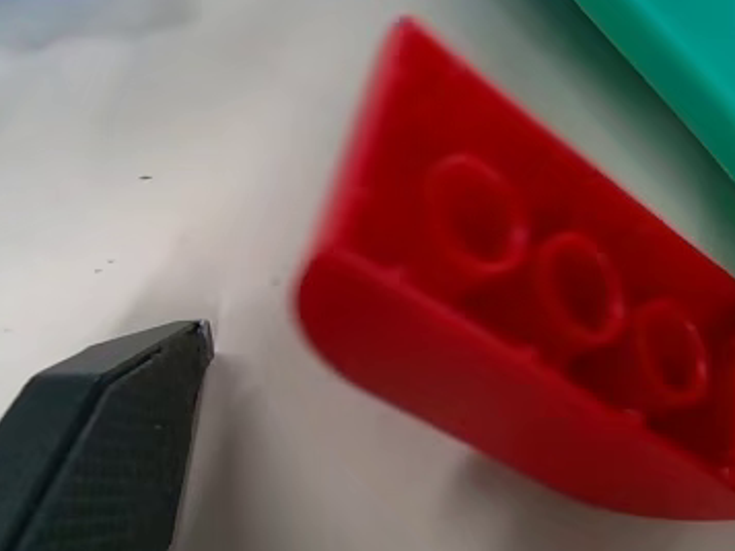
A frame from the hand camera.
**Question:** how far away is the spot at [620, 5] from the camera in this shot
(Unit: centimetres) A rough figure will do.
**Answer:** 11

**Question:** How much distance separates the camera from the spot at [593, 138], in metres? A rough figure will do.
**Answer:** 0.13

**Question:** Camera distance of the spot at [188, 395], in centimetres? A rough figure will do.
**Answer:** 10

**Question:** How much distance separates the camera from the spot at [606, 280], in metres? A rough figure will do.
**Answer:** 0.08

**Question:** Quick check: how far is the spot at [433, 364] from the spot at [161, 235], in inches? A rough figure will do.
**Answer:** 2

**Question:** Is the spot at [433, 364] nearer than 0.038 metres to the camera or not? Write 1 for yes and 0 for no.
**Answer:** 0

